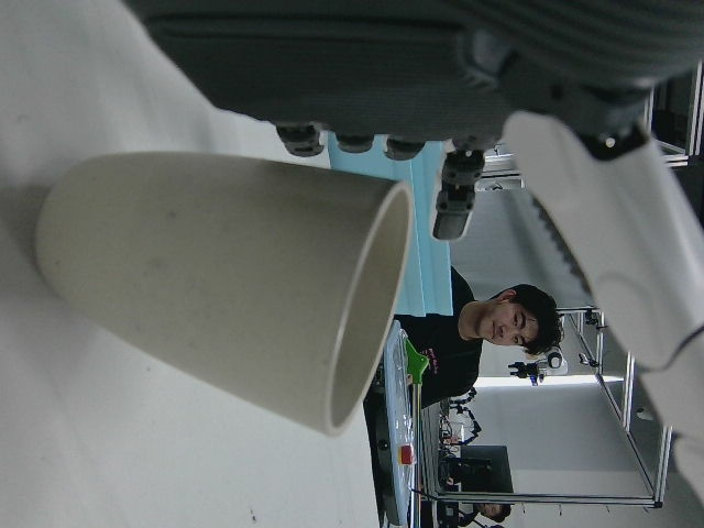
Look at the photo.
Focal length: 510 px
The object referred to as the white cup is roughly 12.1 cm long.
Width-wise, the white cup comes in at 6.4 cm.
